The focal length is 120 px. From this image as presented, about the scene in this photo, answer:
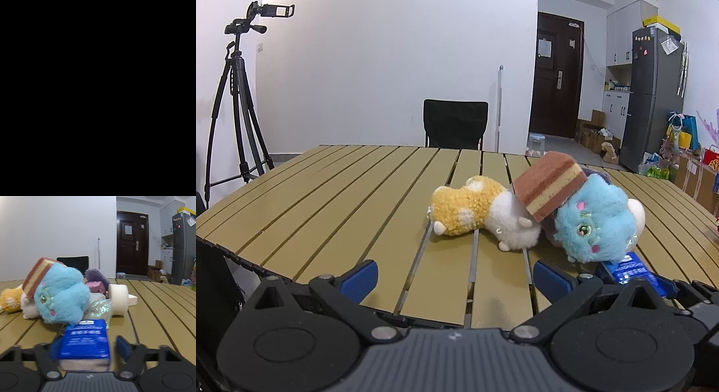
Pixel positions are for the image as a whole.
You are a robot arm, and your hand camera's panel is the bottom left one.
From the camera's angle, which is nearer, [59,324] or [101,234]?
[59,324]

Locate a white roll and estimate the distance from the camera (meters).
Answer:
[118,298], 0.216 meters

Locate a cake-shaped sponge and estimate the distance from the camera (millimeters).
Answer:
(36, 278), 189 millimeters

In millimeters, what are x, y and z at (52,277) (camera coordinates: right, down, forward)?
(-65, -25, 169)

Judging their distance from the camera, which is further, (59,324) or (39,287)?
(59,324)

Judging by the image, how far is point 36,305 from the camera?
0.569 feet

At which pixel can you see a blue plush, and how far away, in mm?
(61,295), 159 mm

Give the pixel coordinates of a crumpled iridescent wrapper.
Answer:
(100, 308)

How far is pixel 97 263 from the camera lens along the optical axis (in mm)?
1778

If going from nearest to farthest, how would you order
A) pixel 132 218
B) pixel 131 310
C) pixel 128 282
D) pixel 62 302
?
pixel 62 302 → pixel 131 310 → pixel 128 282 → pixel 132 218

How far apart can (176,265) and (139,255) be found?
5.260 feet

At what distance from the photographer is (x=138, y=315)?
251mm

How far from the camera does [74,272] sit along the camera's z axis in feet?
0.57

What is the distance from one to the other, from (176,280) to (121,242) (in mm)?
2150

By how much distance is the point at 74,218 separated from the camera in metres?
1.59

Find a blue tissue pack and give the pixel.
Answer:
(85, 338)

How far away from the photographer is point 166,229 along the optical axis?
10.207 ft

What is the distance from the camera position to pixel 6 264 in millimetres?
1834

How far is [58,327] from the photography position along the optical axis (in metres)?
0.20

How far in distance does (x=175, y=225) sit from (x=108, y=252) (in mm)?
2001

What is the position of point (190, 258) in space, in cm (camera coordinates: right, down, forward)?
(196.0, -82.8, 203.2)

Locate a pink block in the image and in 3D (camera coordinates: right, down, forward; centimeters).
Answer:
[96, 286], at (-0.3, -1.4, 24.0)

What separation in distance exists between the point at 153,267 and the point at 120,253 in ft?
3.92
